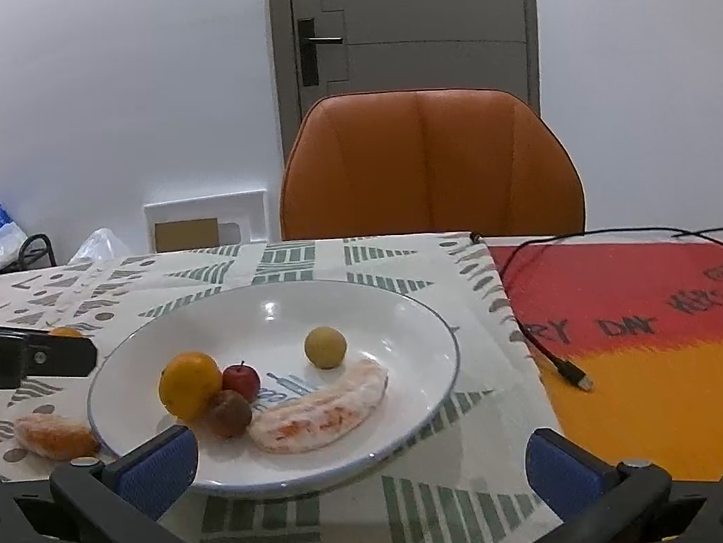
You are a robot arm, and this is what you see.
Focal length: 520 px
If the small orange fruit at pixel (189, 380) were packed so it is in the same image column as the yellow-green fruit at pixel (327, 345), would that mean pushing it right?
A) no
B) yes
B)

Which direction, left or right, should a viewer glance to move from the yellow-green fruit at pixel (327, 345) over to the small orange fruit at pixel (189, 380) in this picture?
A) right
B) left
B)

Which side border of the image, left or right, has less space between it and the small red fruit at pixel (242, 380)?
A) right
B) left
B)

